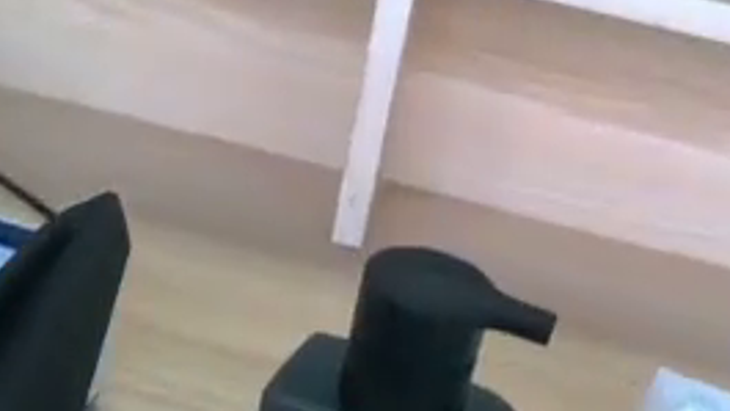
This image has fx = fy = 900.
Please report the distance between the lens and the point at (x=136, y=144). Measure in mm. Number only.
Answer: 578
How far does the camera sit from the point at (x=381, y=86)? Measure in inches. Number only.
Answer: 18.1
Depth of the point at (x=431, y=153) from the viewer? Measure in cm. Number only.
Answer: 57.3
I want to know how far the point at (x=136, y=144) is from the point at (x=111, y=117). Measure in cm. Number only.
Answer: 4.4
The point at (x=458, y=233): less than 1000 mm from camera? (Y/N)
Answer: Y
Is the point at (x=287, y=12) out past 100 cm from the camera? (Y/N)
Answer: N
